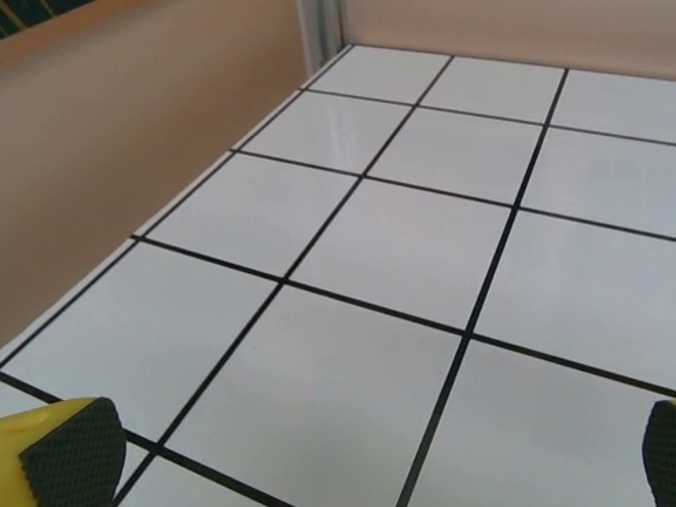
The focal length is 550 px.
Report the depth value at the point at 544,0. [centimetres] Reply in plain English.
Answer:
The point at 544,0 lies at roughly 44.1 cm from the camera.
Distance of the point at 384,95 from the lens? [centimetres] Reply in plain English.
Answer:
The range from the camera to the point at 384,95 is 43.4 cm.
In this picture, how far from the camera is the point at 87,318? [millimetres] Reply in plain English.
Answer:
The point at 87,318 appears at a camera distance of 287 mm.
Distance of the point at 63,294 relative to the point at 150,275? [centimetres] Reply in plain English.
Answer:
The actual distance between the point at 150,275 and the point at 63,294 is close to 5.8 cm.
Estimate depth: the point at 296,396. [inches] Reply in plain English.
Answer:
The range from the camera to the point at 296,396 is 9.3 in.
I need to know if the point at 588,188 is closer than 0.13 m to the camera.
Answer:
no
